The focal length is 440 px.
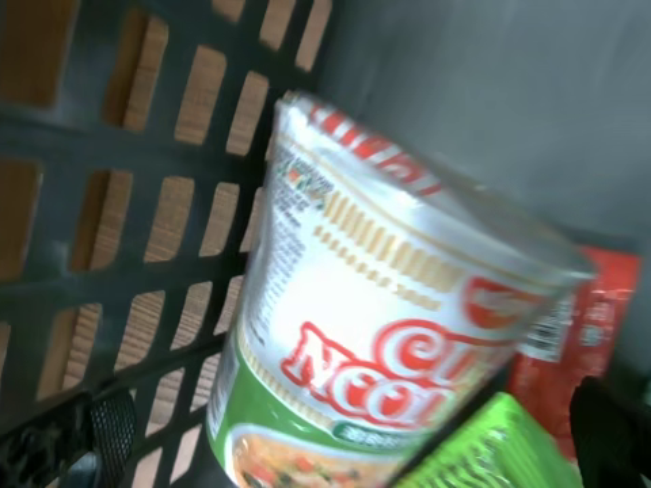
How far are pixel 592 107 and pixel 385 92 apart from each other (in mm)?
75

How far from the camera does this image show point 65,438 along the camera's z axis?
0.077 meters

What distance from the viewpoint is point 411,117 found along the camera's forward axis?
0.170 meters

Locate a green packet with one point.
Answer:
[488,448]

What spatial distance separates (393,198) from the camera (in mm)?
92

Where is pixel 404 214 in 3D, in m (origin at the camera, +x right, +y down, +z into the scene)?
(0.017, -0.006, 0.092)

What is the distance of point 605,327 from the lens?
0.149m

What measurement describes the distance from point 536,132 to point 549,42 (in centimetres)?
3.2

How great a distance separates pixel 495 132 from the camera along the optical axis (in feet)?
0.532

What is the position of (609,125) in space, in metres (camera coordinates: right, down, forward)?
(0.101, -0.042, 0.148)

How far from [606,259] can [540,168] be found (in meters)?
0.040

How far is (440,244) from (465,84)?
0.320 ft

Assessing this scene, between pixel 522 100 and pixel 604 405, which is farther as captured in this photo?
pixel 522 100

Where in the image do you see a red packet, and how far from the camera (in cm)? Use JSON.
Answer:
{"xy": [585, 326], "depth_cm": 15.1}

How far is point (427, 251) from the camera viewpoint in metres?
0.093

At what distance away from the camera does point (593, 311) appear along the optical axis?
0.490 ft

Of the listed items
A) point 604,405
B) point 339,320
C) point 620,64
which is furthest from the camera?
point 620,64

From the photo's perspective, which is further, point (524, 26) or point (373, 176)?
point (524, 26)

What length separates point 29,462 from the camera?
6.9 centimetres
